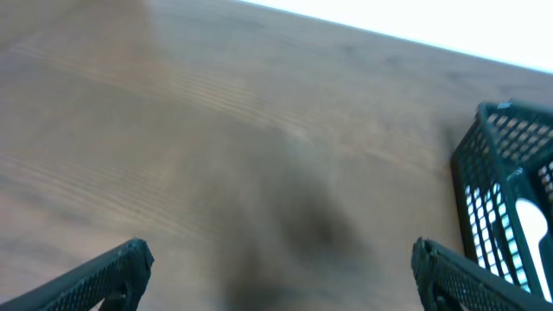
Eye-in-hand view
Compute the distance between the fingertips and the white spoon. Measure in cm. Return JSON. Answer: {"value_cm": 38.8}
